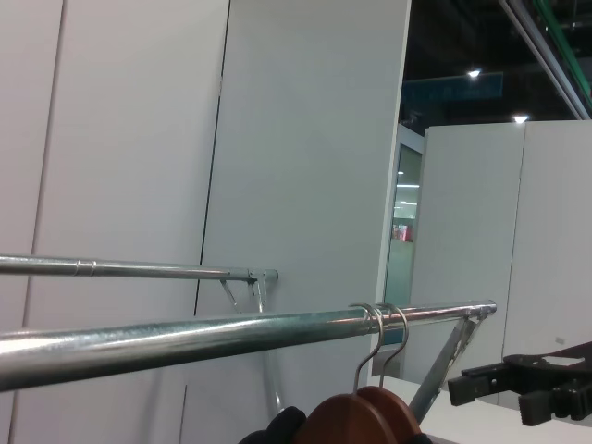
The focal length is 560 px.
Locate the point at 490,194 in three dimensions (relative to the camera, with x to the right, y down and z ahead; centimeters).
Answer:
(69.7, -12.2, 203.0)

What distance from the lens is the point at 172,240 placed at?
1.071 metres

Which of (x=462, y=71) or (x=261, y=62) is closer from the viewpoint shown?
(x=261, y=62)

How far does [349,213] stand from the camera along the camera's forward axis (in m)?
0.950

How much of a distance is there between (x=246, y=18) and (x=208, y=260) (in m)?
0.480

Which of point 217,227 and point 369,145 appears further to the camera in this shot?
point 217,227

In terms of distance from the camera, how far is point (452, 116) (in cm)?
477.0

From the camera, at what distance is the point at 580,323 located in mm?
1841

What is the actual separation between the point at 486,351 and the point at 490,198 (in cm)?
54.4

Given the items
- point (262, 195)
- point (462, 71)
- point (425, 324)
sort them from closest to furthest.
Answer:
point (425, 324) → point (262, 195) → point (462, 71)

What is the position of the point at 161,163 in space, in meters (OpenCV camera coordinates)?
(-0.244, -0.120, 1.037)

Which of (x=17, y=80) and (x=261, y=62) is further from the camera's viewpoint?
(x=261, y=62)

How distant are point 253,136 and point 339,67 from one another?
215mm

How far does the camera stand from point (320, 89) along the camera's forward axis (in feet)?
3.260

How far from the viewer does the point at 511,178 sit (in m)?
1.989

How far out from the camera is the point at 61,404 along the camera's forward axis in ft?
3.254

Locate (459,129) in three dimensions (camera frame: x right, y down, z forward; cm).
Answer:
(60.9, -36.8, 211.3)

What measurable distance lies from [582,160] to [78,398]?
1651 millimetres

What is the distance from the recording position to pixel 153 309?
3.501 feet

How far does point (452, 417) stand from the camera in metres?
1.974

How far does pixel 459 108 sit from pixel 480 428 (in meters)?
3.382

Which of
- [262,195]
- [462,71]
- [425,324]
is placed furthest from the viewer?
[462,71]

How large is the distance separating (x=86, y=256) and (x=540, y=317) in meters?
1.542
